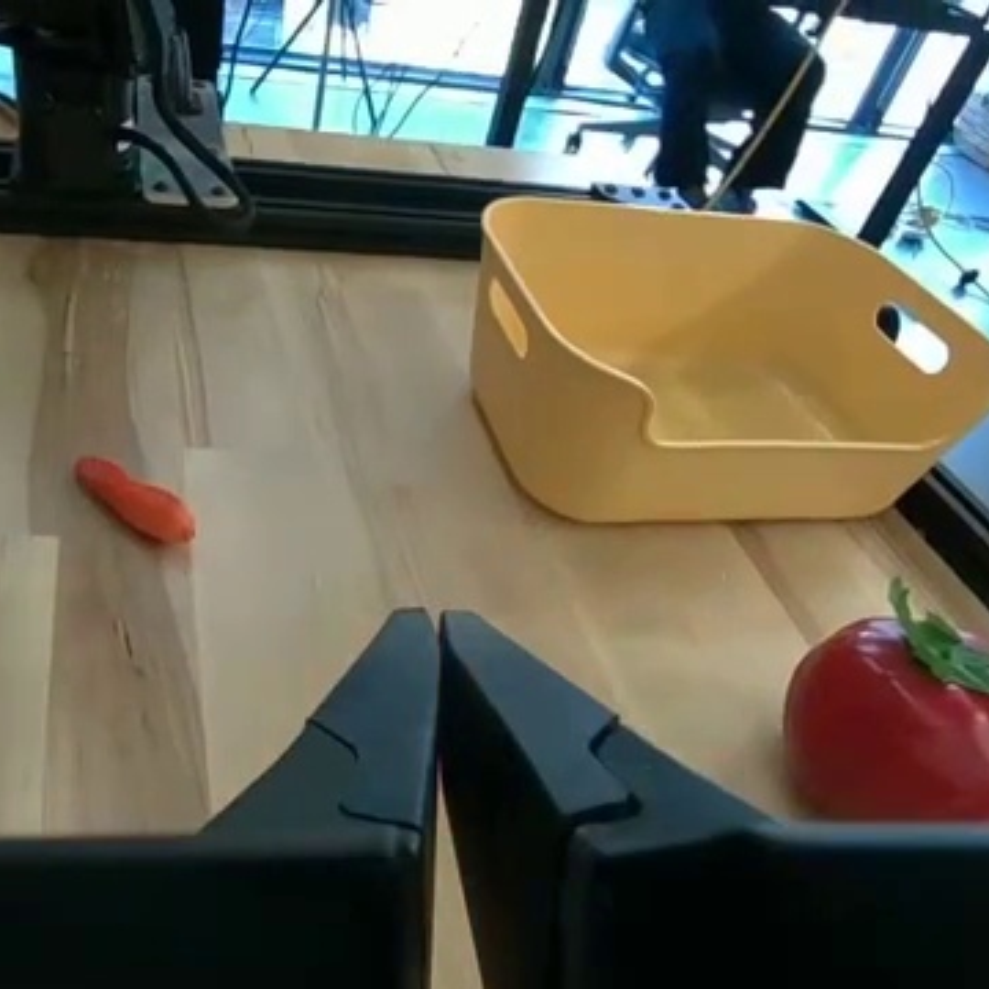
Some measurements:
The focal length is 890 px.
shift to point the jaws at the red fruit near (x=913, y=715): 13.5 cm to the right, 8.2 cm down
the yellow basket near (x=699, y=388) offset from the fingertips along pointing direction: 34.2 cm
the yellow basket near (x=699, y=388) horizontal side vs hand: right
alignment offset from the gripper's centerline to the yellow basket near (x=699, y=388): 15.6 cm to the right, 5.0 cm down
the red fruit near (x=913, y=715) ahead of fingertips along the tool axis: 10.5 cm
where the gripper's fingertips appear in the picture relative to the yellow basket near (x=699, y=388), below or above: below
